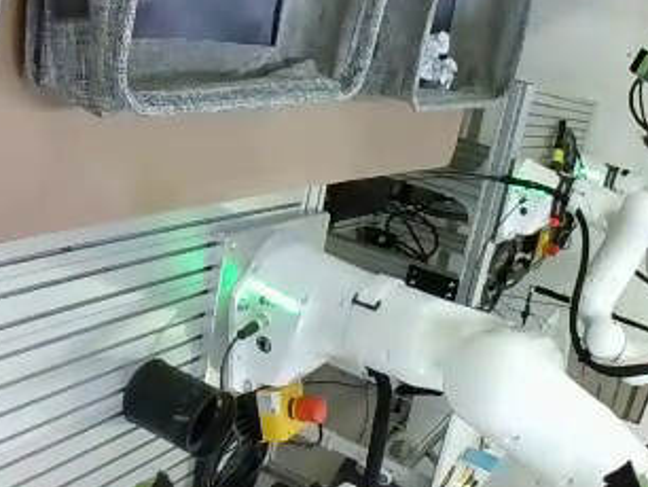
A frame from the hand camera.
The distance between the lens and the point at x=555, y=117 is 218 centimeters.
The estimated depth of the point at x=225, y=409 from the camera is 86 centimeters.
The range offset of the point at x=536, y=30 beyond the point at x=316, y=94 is 289 centimeters.
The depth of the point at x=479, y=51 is 92 centimeters.
